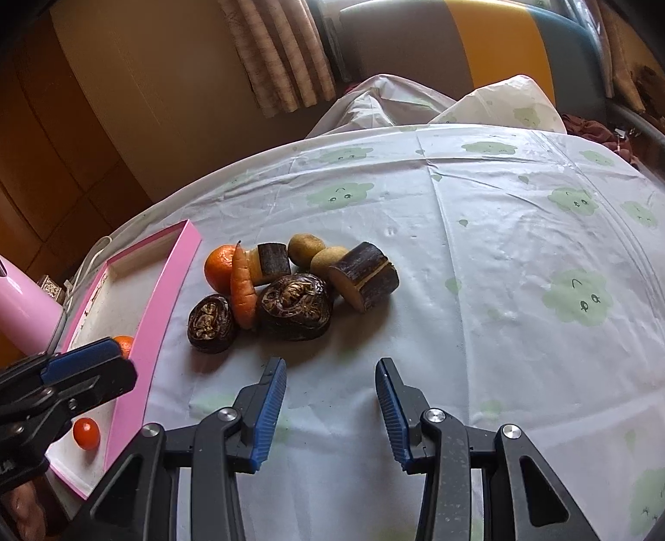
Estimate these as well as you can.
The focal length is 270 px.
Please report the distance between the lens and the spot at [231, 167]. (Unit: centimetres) 38.5 cm
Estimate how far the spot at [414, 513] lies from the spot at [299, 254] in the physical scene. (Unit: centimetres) 16.9 cm
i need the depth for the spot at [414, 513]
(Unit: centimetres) 7.3 cm
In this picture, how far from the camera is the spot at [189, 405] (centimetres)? 14.1 cm
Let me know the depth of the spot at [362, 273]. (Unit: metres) 0.138 m
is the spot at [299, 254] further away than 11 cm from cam yes
